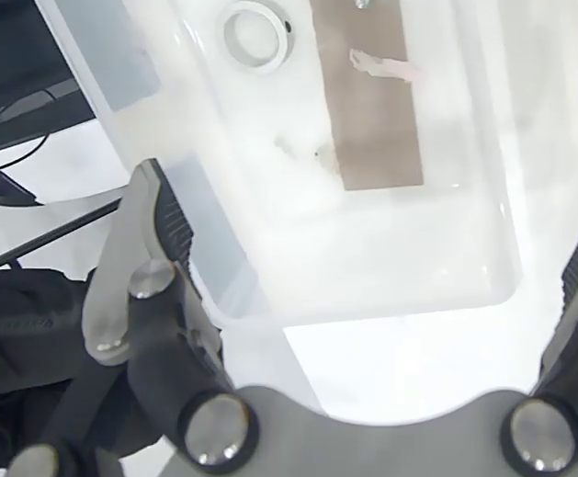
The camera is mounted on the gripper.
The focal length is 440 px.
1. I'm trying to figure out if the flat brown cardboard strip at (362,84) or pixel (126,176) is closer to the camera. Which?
The flat brown cardboard strip at (362,84)
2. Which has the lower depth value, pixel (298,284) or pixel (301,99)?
Pixel (301,99)
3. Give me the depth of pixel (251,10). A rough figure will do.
0.26 metres
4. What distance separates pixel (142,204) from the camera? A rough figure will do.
0.11 metres
